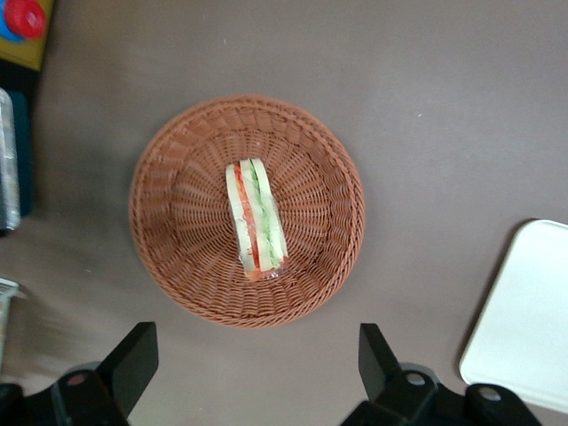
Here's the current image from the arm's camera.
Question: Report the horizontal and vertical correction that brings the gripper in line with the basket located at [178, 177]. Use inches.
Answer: 5.1 inches left and 2.2 inches up, roughly.

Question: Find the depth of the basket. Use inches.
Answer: 18.2 inches, roughly.

